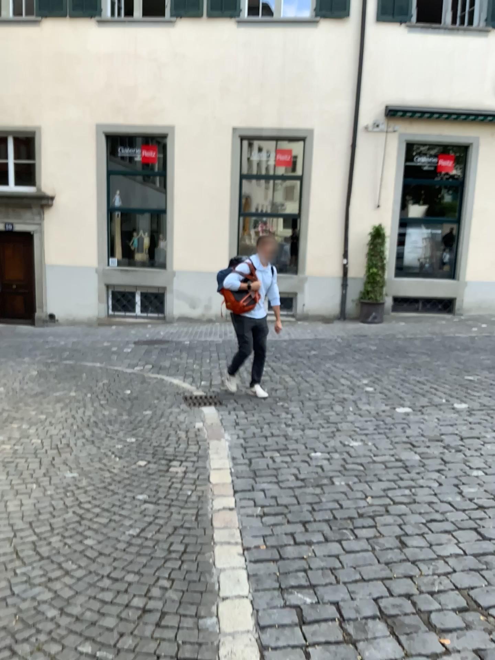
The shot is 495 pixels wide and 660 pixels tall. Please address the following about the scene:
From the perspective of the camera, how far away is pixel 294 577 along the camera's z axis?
97.7 inches

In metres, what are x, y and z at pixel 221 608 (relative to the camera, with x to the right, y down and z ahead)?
(-0.11, 1.15, 2.27)

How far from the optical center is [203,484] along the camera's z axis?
3580 millimetres

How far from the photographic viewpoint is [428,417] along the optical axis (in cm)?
491

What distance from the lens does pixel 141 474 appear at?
3.73 metres

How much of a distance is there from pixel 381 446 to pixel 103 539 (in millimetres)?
2253

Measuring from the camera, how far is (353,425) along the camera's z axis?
15.7 feet

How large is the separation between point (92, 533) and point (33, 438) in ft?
5.58

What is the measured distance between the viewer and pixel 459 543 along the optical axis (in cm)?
275

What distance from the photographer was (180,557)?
268 centimetres

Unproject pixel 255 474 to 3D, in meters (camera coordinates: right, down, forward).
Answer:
(0.05, 0.99, 3.75)

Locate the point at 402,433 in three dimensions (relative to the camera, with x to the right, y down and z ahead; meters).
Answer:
(1.25, 0.86, 4.52)

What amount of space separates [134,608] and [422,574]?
1273mm

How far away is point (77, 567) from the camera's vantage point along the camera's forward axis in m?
2.56

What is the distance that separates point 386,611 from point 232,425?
2722 mm

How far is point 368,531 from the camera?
114 inches
